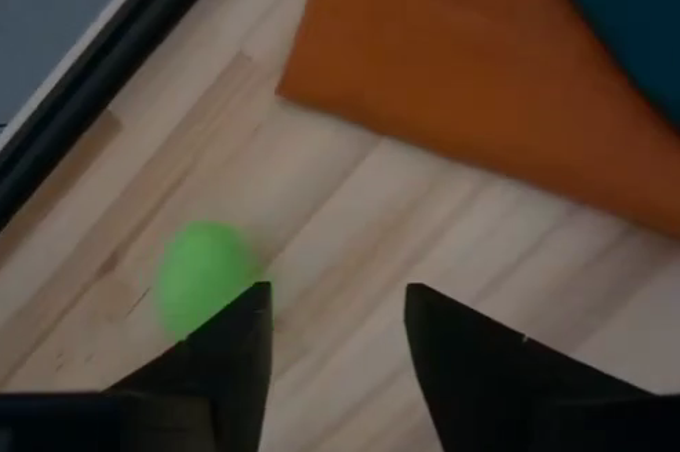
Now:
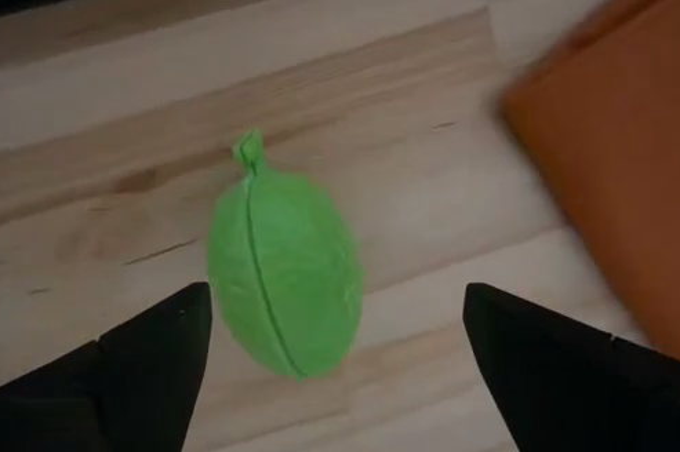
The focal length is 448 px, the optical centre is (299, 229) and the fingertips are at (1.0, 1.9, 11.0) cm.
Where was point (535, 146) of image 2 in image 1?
[316, 103]
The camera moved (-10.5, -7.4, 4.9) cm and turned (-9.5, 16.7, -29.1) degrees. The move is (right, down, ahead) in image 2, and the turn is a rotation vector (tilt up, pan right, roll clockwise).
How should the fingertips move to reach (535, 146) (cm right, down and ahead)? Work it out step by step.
Match in image 1: (316, 103)
Lens distortion: small
Corrected for the turn = (316, 103) rotated by (9.5, -16.7, 29.1) degrees = (270, 12)
Disparity in x = 270 − 535 = -265 px
Pixels from centre = 270 − 299 = -29 px
Depth = (focal length × move right − pixels from centre × move ahead) ÷ disparity = (448 × (-10.5) − (-29) × 4.9) ÷ (-265) = (-4704 − (-142.1)) ÷ (-265) = -4561.9 ÷ (-265) = 17.2 cm
Right of the camera = (x − centre x) × depth ÷ focal length = (535 − 299) × 17.2 ÷ 448 = 9.1 cm
Down from the camera = (y − centre y) × depth ÷ focal length = (146 − 229) × 17.2 ÷ 448 = -3.2 cm
Offset = (right, down, depth) − fingertips = (9.1, -3.2, 17.2) − (1.0, 1.9, 11.0) = (8.1, -5.1, 6.2) cm
If I closed now, would that point be between the fingertips? no
